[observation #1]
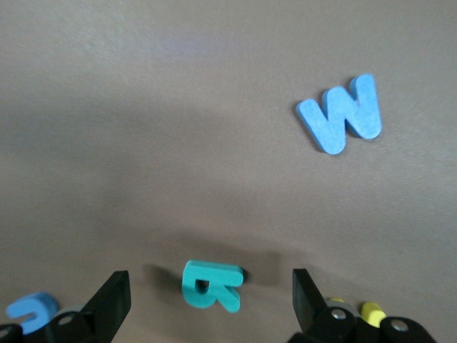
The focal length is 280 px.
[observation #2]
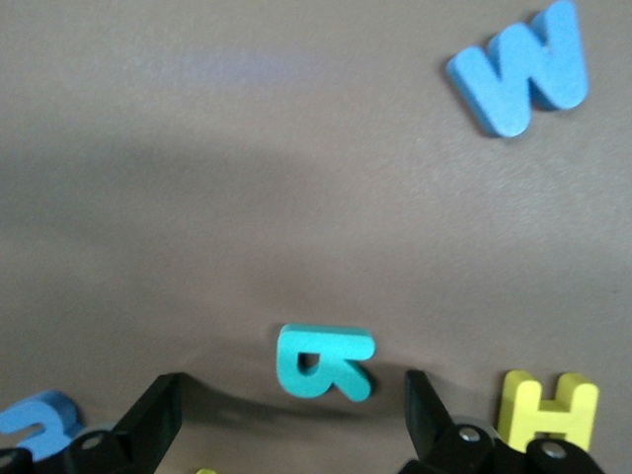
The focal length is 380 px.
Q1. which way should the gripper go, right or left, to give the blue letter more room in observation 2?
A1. Left.

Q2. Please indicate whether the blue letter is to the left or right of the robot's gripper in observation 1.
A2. Right.

